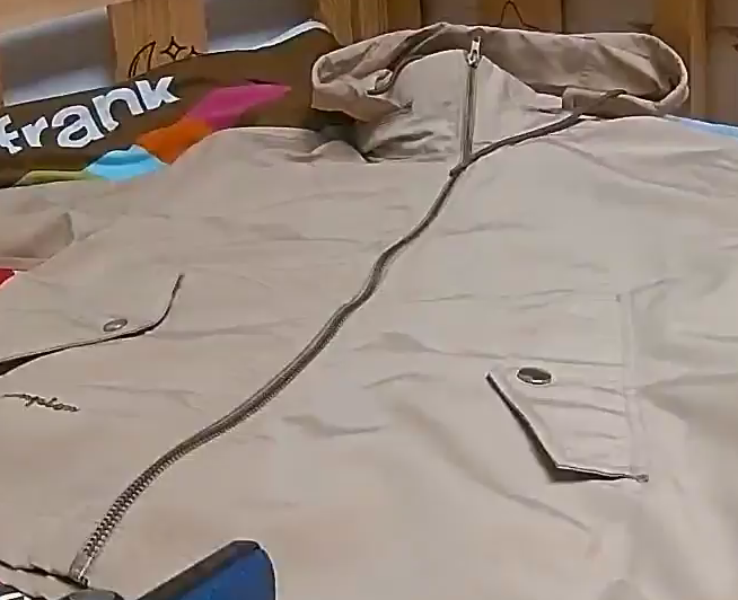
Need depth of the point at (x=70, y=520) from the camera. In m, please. The camera is 0.295 meters from the point at (x=70, y=520).
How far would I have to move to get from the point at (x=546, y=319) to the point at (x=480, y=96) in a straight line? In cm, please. It's about 29.9 centimeters.
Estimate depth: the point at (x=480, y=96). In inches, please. It's about 25.4 inches away.
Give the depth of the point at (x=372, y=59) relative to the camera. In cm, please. Maybe 72.5 centimeters.
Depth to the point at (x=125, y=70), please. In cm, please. Estimated at 93.0 centimeters.
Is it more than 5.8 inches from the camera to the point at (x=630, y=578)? yes
